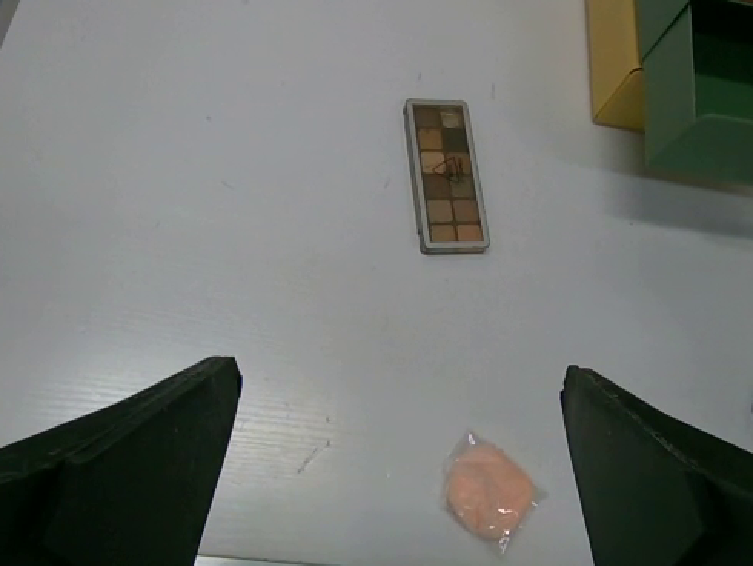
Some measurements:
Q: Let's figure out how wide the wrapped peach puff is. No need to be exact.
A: 61 mm
